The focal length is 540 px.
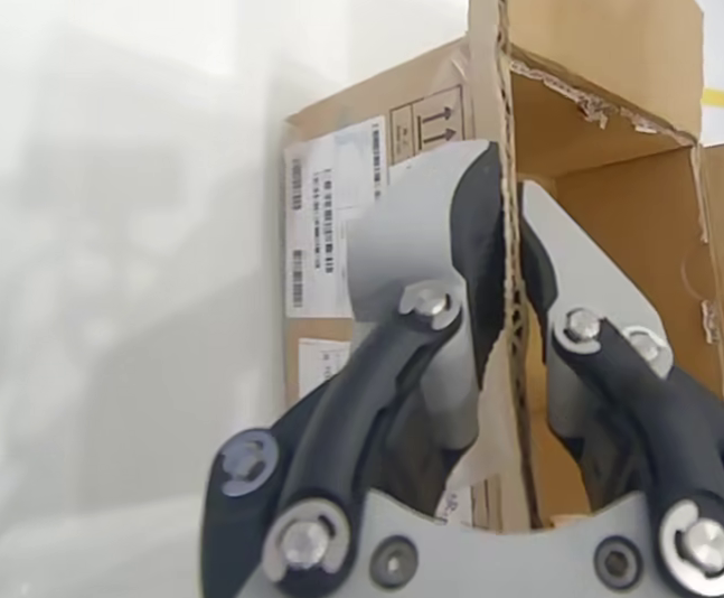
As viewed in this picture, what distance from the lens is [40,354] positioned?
0.983ft

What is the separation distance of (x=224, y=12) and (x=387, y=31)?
13.2 centimetres

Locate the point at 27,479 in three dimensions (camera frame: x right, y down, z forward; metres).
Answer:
(-0.147, 0.078, 0.297)

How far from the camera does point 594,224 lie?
423mm

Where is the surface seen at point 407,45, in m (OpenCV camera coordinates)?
(0.032, -0.210, 0.425)

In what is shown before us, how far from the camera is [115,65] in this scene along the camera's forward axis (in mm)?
312

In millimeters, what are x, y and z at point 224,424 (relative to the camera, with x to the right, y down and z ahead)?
(-75, 69, 348)

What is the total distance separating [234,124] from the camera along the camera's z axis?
0.35 meters

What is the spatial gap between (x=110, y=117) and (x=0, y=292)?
99 mm

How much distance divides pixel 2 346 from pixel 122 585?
0.13 m

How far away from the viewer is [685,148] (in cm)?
36.2

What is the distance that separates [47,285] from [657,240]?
0.40 m

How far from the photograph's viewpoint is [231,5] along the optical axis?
34.5 cm

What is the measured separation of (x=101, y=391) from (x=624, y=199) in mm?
373

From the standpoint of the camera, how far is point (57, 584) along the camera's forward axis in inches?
11.95

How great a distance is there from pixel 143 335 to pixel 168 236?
0.175 ft

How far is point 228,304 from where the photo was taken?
1.144ft

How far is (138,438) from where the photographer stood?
12.73 inches
